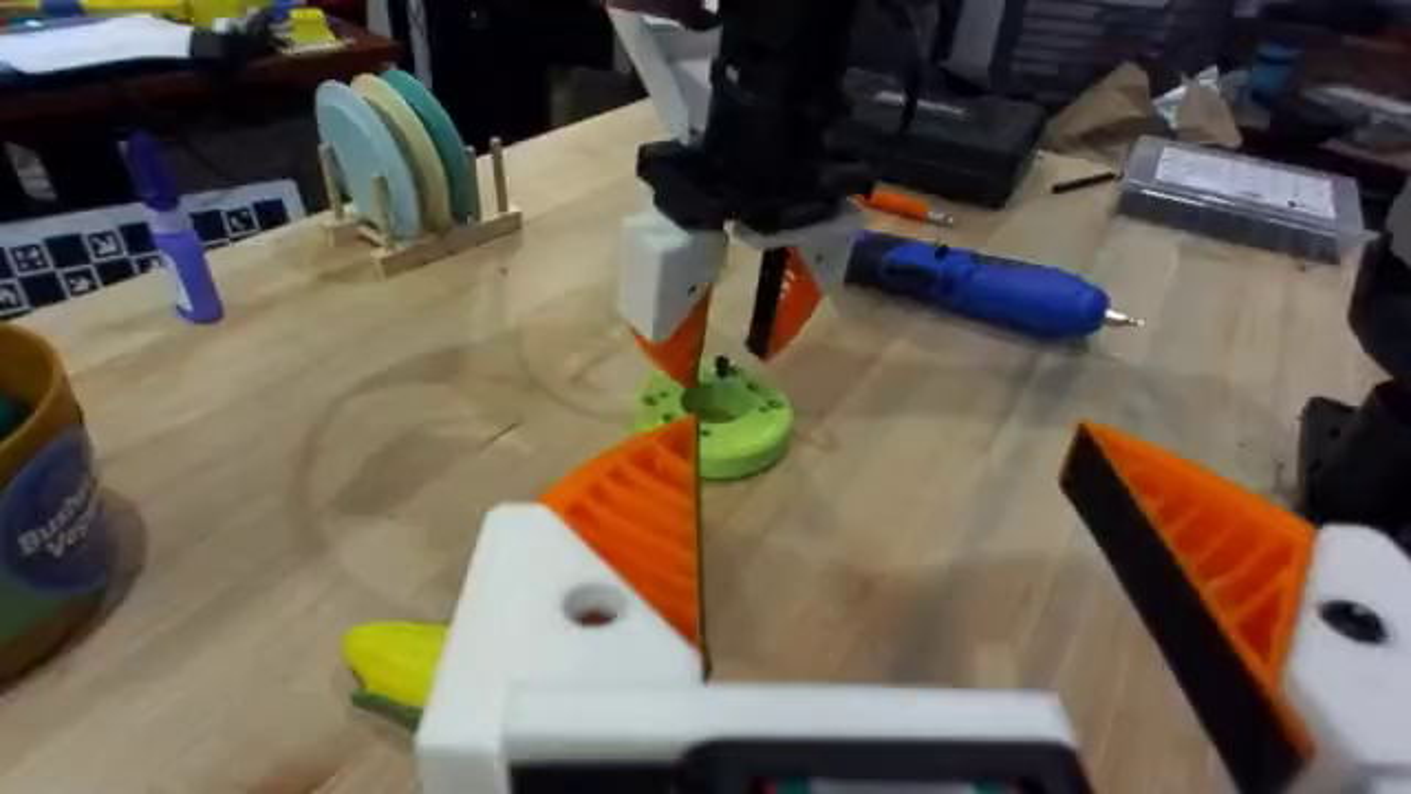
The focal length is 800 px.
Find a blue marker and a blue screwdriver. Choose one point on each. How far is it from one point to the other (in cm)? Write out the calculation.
Blue marker: pixel (170, 232), depth: about 49.2 cm
Blue screwdriver: pixel (968, 287), depth: about 56.4 cm
Difference across the image: about 51.4 cm
Depth difference = 56.4 - 49.2 = 7.2 cm
Total distance = sqrt(difference across the image^2 + depth difference^2) = sqrt(51.4^2 + 7.2^2) = 51.9 cm
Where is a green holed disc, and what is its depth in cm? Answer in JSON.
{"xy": [717, 424], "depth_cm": 43.5}
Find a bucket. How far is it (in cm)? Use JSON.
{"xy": [34, 530], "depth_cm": 28.9}
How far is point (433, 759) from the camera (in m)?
0.11
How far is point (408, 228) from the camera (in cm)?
58.0
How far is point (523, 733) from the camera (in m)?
0.10
